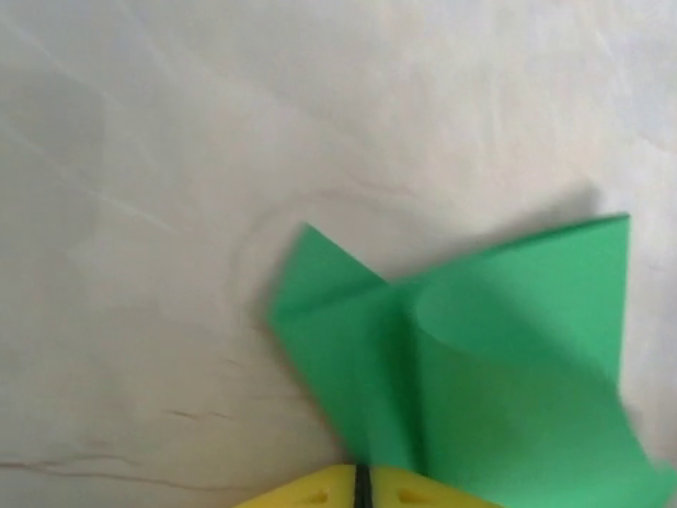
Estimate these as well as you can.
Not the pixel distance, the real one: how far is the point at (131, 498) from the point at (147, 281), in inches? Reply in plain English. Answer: I'd say 1.1 inches.
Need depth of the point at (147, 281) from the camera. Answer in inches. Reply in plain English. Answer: Around 2.8 inches.
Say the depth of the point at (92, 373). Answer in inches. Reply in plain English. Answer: 2.7 inches, roughly.
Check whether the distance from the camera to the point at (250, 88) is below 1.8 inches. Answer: no
